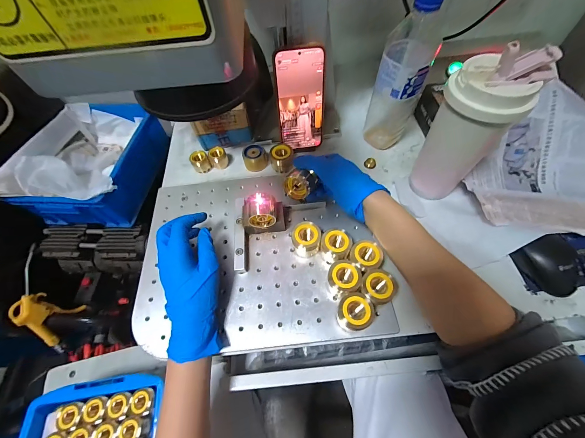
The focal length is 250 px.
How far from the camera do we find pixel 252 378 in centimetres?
34.0

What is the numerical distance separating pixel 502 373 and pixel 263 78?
47.9 centimetres

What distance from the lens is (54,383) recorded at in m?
0.57

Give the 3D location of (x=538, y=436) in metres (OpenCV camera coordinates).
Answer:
(0.200, 0.177, 0.205)

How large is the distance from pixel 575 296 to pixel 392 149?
321mm

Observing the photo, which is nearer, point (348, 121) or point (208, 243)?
point (208, 243)

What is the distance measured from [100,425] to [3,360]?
983mm

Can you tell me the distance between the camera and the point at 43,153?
664 millimetres

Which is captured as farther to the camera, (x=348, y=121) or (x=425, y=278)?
(x=348, y=121)

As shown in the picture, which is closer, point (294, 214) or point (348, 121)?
point (294, 214)

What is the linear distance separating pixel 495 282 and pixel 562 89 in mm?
323

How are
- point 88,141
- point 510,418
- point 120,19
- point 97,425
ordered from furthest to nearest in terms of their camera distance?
point 88,141 → point 97,425 → point 510,418 → point 120,19

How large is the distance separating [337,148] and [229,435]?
478 mm

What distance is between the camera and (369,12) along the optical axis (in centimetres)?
67.8

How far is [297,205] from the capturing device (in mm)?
404

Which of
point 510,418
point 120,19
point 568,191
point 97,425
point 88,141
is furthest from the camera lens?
point 88,141

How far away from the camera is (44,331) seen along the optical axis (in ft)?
1.83

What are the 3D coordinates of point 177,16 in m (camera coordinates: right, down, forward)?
(-0.043, -0.075, 0.094)

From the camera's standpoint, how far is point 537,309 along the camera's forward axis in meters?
0.33

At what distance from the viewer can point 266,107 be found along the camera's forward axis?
0.48 metres

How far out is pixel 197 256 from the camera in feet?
1.04

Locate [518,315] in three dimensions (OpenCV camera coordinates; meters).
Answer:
(0.237, 0.100, 0.265)

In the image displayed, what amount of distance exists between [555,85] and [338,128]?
33.0 centimetres
